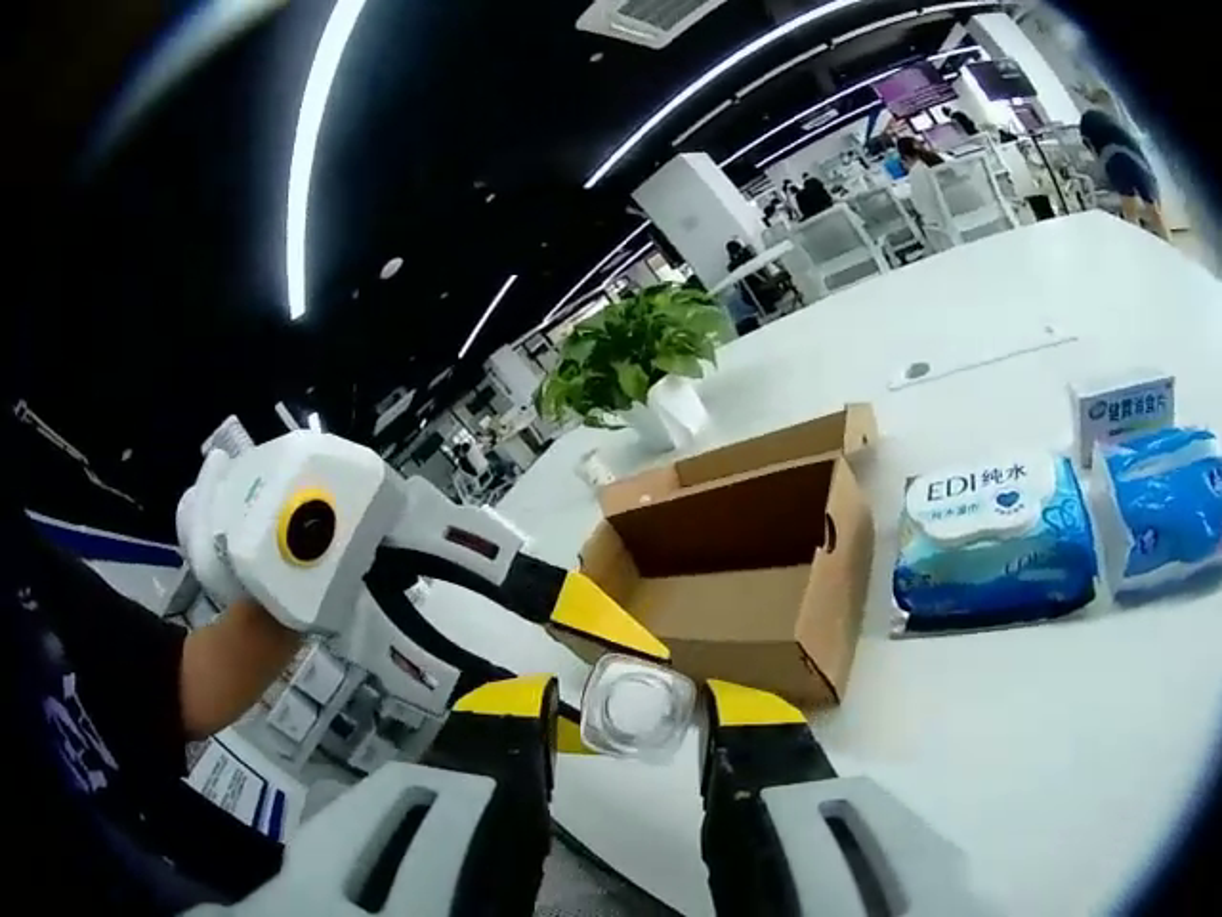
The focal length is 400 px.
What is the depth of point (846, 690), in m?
0.215
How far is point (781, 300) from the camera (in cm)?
387.5
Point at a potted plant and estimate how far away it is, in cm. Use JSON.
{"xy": [634, 358], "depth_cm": 67.8}
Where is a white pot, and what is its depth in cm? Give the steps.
Position in the image: (673, 419)
Edge pixels: (642, 442), (697, 391)
Span in the image = √((697 - 642)² + (442 - 391)²) = 75 px
Real span ≈ 14.8 cm
Distance from the camera = focal length · real span / span in the image = 400 · 14.8 / 75 = 78.9 cm
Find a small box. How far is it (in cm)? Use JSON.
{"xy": [736, 549], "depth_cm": 38.6}
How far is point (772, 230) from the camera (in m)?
3.682
